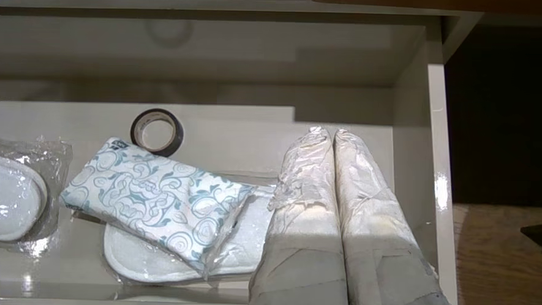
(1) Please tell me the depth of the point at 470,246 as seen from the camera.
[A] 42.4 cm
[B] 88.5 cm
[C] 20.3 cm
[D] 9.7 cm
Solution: [B] 88.5 cm
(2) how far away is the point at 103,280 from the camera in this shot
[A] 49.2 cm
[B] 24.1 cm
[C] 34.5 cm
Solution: [A] 49.2 cm
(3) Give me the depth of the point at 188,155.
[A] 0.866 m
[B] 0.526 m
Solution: [B] 0.526 m
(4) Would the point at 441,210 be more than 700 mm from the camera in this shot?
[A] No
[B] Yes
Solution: [A] No
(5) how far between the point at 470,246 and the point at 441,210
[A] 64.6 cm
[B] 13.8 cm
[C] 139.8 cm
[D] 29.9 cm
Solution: [A] 64.6 cm
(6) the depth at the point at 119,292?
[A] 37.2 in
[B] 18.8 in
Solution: [B] 18.8 in
